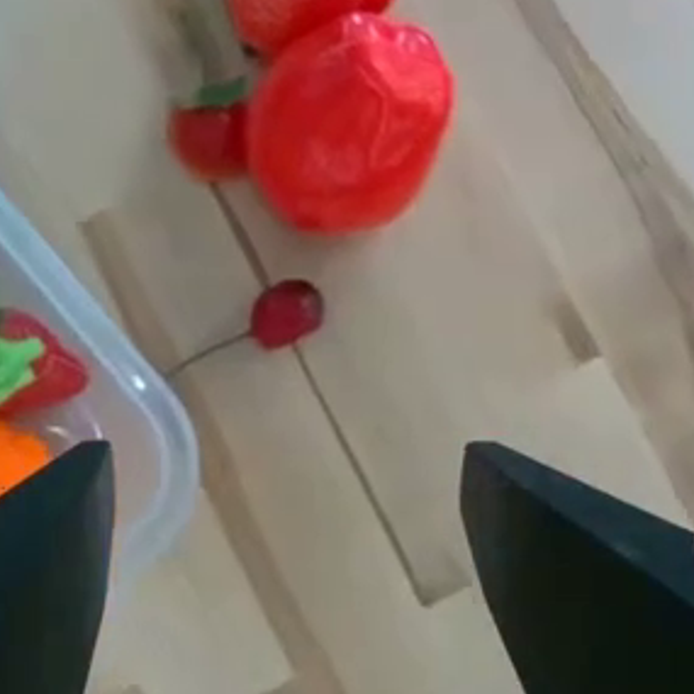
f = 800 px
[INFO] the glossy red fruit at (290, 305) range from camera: 23.4 cm.
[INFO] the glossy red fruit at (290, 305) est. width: 2.4 cm.
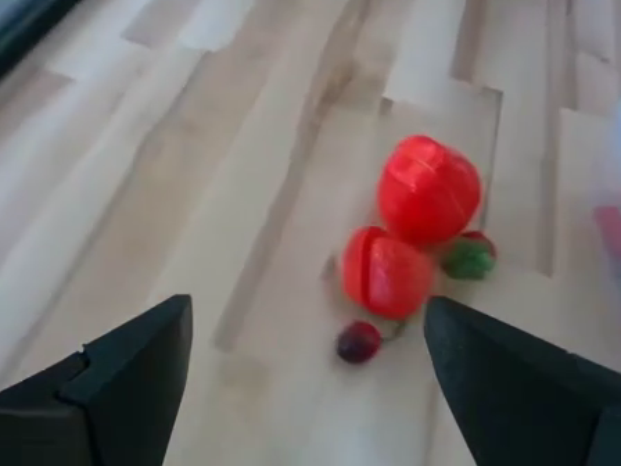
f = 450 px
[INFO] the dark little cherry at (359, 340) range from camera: 23.4 cm.
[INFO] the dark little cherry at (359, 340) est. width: 2.3 cm.
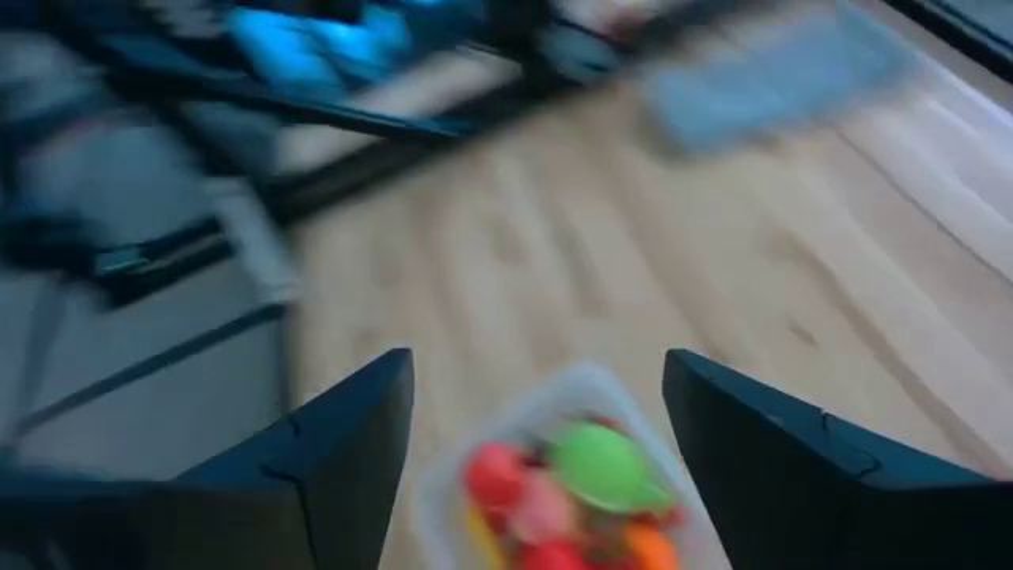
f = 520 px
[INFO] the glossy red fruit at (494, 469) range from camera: 36.0 cm.
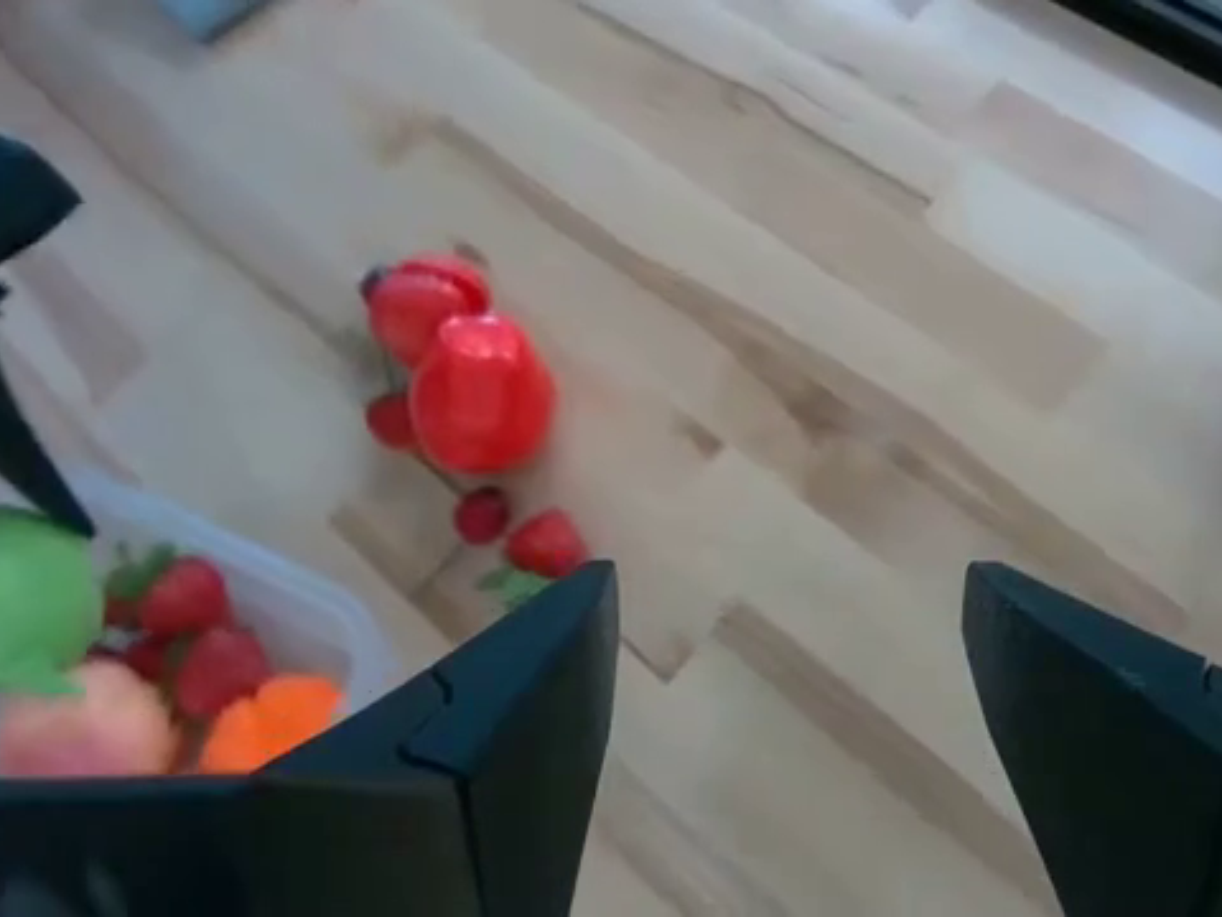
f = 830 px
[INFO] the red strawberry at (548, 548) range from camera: 30.7 cm.
